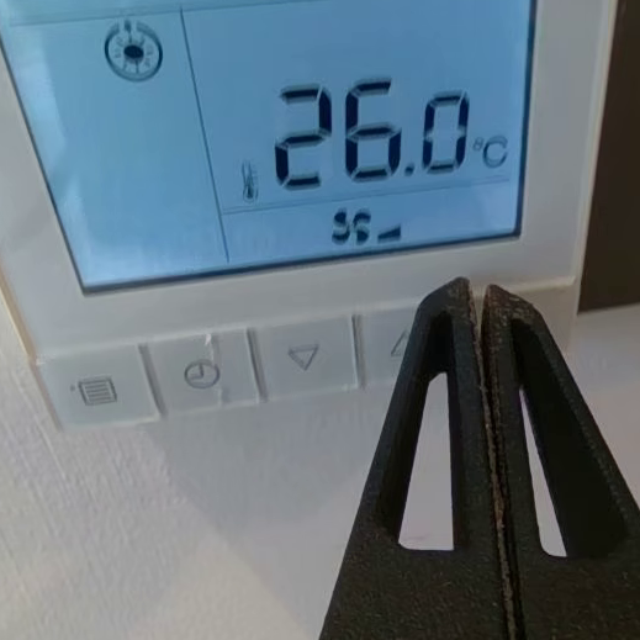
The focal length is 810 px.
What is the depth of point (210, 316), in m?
0.121
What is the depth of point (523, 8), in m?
0.101
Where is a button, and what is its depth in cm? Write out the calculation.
Pixel: (205, 375)
Edges: (155, 378), (252, 366)
Apparent size = √((252 - 155)² + (378 - 366)²) = 98 px
Actual size ≈ 1.5 cm
Distance = focal length × actual size / apparent size = 810 × 1.5 / 98 = 12.4 cm
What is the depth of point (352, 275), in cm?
12.0
